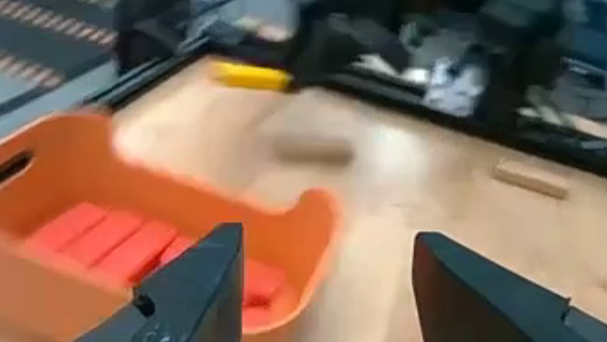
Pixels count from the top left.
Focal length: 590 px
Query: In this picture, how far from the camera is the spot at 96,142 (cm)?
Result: 40.5 centimeters
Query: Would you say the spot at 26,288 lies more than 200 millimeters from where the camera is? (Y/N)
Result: Y
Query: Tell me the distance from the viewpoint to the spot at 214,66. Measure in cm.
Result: 71.2 centimeters
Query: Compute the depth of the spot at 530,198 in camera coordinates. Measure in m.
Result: 0.589 meters
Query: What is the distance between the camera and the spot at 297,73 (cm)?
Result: 53.1 centimeters
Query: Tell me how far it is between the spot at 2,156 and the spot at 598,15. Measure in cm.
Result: 251.0 centimeters
